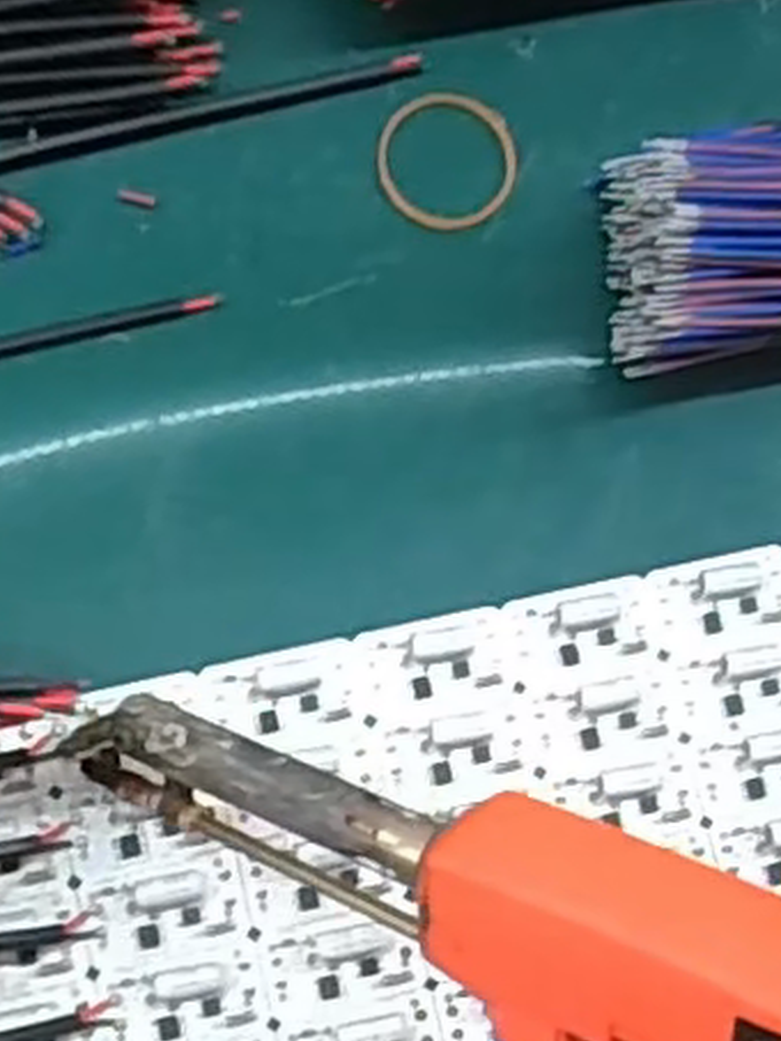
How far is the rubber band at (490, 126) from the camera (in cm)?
34.1
